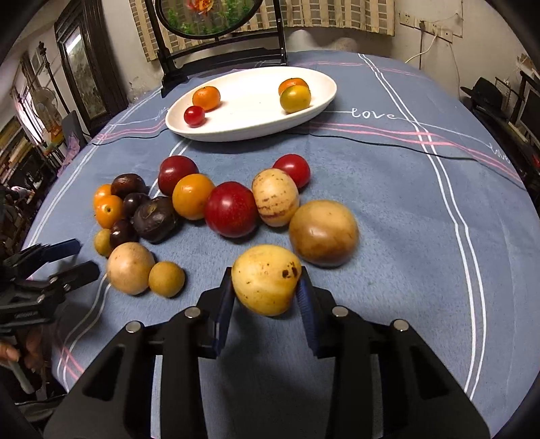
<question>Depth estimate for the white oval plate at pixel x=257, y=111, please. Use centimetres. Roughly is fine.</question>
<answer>26 centimetres</answer>
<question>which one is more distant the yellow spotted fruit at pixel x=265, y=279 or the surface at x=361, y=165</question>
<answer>the surface at x=361, y=165</answer>
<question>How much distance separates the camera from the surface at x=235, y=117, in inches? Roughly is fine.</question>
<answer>10 inches</answer>
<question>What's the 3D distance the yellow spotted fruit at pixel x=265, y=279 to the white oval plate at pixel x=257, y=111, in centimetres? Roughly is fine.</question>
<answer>25 centimetres</answer>
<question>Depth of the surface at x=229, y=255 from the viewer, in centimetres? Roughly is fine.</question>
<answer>15 centimetres</answer>
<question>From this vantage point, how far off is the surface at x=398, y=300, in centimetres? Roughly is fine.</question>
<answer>11 centimetres</answer>
